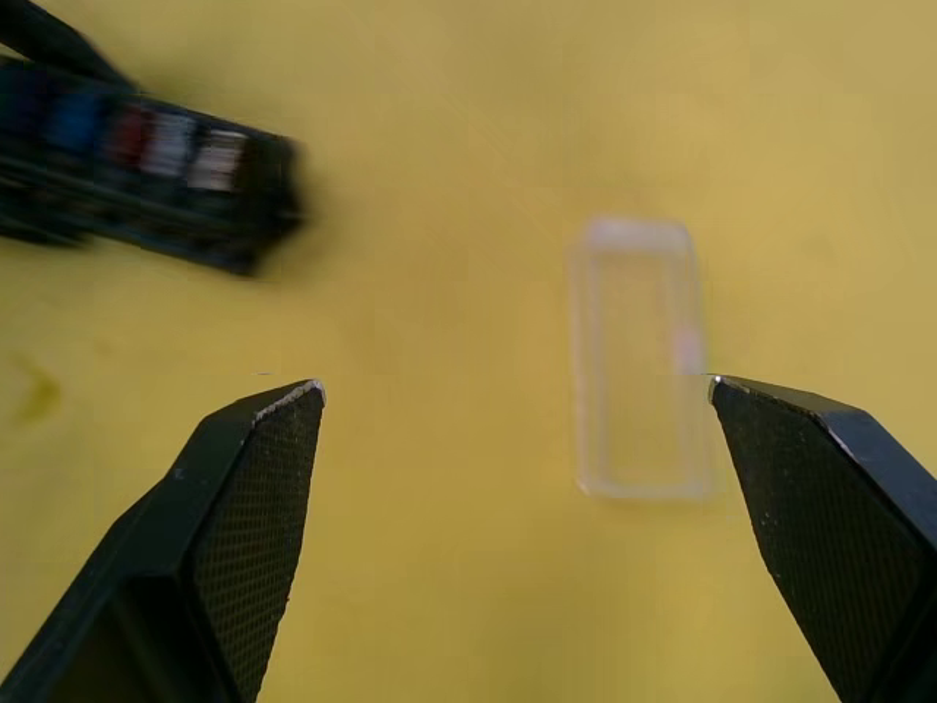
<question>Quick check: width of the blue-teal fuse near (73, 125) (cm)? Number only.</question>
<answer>1.6</answer>
